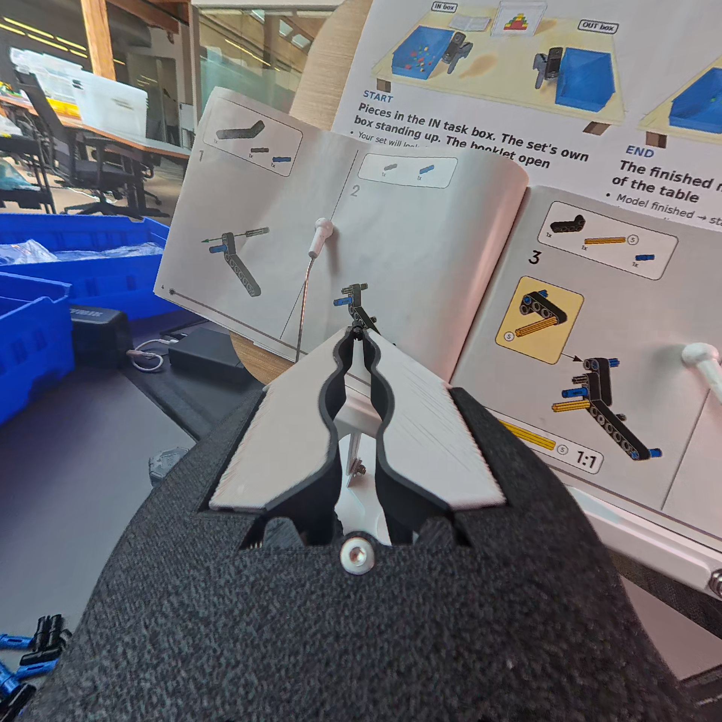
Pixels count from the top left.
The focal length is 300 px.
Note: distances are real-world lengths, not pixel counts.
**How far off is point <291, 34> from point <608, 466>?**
5.611m.

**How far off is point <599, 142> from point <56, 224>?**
0.698m.

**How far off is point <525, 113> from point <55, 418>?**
0.444m.

